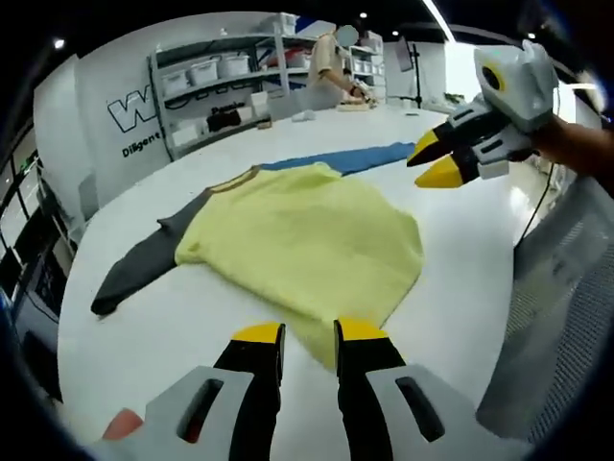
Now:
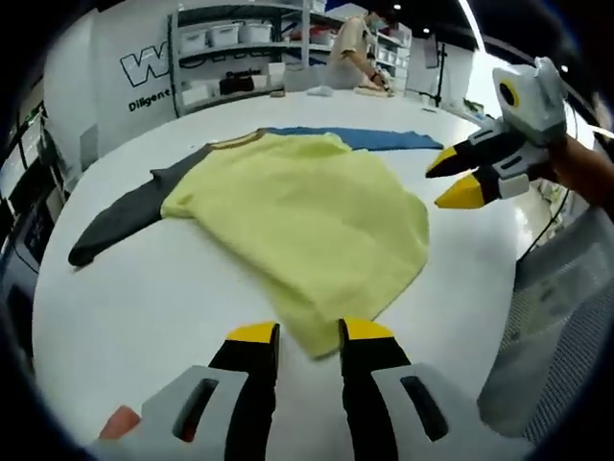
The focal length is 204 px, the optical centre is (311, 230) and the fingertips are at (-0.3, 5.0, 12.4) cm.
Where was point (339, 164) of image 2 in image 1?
[331, 192]
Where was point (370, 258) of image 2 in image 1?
[368, 275]
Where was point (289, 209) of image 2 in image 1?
[290, 242]
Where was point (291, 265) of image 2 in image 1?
[299, 294]
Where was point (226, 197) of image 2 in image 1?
[232, 238]
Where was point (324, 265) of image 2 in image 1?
[329, 289]
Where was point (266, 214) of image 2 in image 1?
[271, 251]
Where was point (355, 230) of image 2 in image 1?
[353, 252]
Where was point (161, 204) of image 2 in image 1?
[174, 252]
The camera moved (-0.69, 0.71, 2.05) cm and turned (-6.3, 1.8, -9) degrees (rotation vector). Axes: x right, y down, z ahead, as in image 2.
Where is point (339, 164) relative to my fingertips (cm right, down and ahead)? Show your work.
In image 1: (331, 192)
Lens distortion: too large to triangulate
Depth by eye ≈ 22.8 cm
Right of the camera ≈ 3.3 cm
Down from the camera ≈ -7.6 cm
From the fingertips = (right, down, depth) - fingertips = (3.3, -7.6, 22.8) - (-0.3, 5.0, 12.4) = (3.6, -12.6, 10.4) cm
Between the fingers? no
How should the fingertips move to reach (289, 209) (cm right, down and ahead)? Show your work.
In image 1: (290, 242)
Lens distortion: small
Corrected for the turn = (290, 242) rotated by (6.3, -1.8, 9) degrees = (284, 216)
Disparity in y = 216 - 209 = 7 px, too small to triangulate
Depth by eye ≈ 18.8 cm
Right of the camera = (x - centre x) × depth / focal length = (289 - 311) × 18.8 / 204 = -2.0 cm
Down from the camera = (y - centre y) × depth / focal length = (209 - 230) × 18.8 / 204 = -1.9 cm
From the fingertips = (right, down, depth) - fingertips = (-2.0, -1.9, 18.8) - (-0.3, 5.0, 12.4) = (-1.7, -6.9, 6.4) cm
Between the fingers? no
